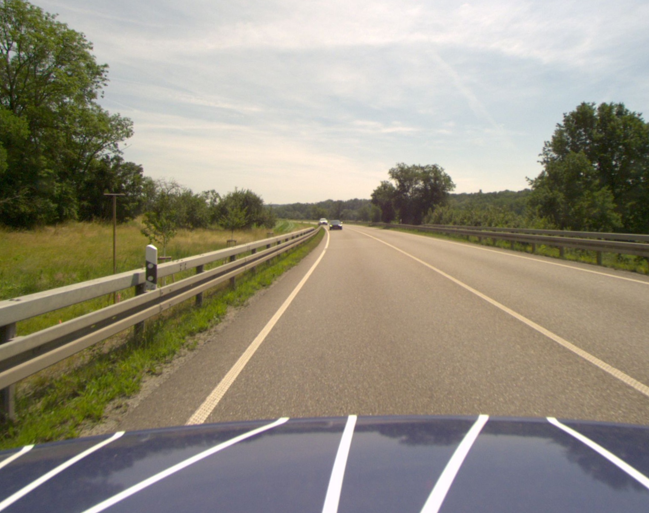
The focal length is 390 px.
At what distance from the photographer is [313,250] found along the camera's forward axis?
20.5 metres

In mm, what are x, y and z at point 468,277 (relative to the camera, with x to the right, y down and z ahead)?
(3868, 552, 10083)

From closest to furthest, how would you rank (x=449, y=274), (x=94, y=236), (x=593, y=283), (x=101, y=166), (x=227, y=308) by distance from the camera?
1. (x=227, y=308)
2. (x=593, y=283)
3. (x=449, y=274)
4. (x=94, y=236)
5. (x=101, y=166)

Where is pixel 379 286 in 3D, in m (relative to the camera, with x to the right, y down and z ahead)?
(1.39, 0.71, 9.42)

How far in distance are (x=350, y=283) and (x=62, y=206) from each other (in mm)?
42578

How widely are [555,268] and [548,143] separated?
48.3 metres

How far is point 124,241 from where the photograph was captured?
116 ft

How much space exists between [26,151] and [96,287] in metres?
29.0

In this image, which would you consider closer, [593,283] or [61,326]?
[61,326]

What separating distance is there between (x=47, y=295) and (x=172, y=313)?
17783mm

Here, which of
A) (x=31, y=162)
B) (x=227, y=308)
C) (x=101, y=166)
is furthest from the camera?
(x=101, y=166)

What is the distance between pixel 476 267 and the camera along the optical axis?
1192 cm

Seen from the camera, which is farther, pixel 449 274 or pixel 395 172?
pixel 395 172

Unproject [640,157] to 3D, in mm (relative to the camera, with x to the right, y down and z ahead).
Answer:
(39735, -12273, 44604)

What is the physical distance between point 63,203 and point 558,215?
4841 centimetres

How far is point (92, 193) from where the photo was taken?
49191 millimetres

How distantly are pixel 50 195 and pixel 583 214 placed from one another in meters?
50.6

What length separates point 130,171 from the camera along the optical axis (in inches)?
1947

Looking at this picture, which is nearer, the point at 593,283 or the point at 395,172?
the point at 593,283

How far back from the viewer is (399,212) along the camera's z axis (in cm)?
6283

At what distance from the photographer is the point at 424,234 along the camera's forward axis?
3176 centimetres

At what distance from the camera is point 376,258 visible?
1568 centimetres

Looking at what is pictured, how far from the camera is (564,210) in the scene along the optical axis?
3351 centimetres
